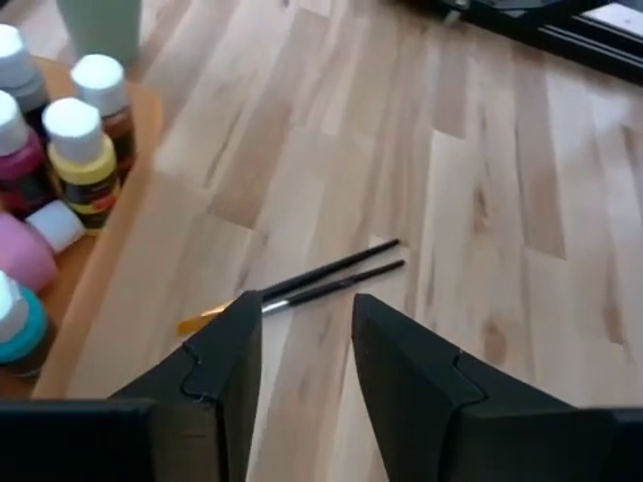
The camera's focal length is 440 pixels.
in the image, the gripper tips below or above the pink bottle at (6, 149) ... Below
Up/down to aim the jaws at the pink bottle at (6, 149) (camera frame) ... Up
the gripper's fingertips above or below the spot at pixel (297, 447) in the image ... Above
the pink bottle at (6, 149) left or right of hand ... Left
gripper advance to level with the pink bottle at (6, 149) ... 12.6 centimeters
